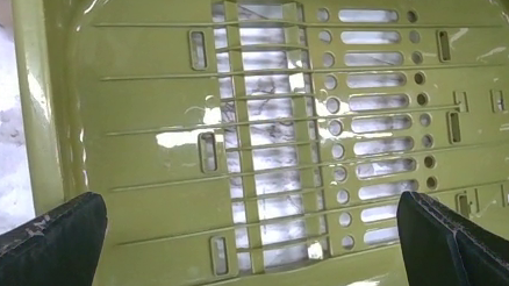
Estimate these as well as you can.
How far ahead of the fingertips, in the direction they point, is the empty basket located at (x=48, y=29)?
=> 4.0 centimetres.
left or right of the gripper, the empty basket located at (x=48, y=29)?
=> Left.
